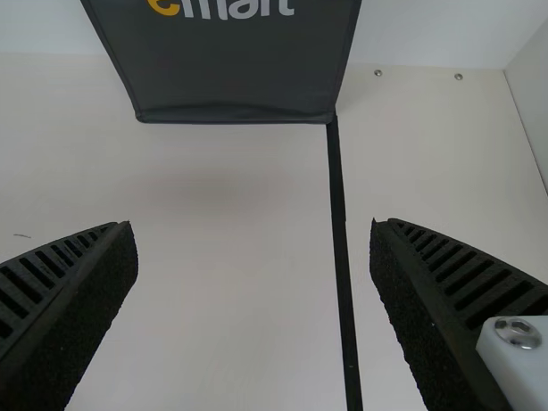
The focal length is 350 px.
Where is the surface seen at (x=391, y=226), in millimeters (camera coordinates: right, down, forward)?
(36, 6, 107)

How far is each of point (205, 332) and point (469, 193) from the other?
408 mm

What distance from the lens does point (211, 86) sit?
46.1 centimetres

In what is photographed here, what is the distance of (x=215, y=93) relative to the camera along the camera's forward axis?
0.474 meters

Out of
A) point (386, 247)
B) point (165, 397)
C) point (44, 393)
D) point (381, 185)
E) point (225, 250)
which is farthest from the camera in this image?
point (381, 185)

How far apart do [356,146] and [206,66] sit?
241mm

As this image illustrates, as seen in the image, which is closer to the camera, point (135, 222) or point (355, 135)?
point (135, 222)

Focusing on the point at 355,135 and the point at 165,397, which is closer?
the point at 165,397

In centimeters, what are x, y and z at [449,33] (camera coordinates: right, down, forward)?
(27.6, -27.1, 54.4)

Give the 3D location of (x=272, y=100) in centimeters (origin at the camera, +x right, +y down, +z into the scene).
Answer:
(-0.2, -14.7, 49.2)

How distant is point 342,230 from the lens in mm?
465

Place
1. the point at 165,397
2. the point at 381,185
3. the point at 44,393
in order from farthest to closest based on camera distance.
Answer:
the point at 381,185 → the point at 165,397 → the point at 44,393

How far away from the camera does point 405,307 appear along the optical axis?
8.7 cm

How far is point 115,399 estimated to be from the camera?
0.371m

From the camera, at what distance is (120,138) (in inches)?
20.28

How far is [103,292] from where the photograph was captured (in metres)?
0.094

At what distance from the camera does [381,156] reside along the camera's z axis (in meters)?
0.518

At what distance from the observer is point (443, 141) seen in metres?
0.536

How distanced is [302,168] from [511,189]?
0.309 m

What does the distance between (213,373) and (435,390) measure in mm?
362

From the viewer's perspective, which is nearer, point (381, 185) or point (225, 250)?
point (225, 250)

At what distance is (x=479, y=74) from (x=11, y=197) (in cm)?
75.5

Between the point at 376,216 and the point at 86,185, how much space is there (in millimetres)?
399
